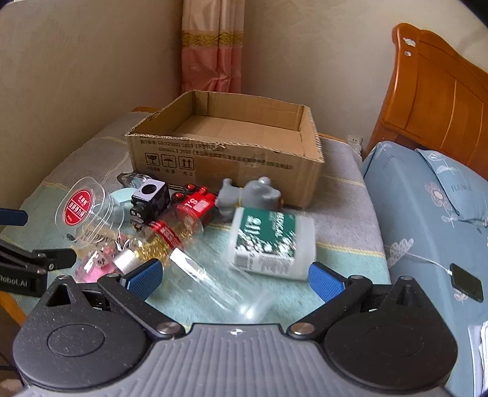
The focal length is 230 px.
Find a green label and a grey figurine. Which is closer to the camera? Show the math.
Green label: at (265, 232), depth: about 21.0 cm
Grey figurine: at (258, 193), depth: about 23.7 cm
Compare the depths: 21.0 < 23.7
Closer to the camera: green label
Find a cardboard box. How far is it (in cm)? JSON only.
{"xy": [182, 153], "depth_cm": 26.3}
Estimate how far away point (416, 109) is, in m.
0.685
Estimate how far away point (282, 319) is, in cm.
19.0
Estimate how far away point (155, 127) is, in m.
0.323
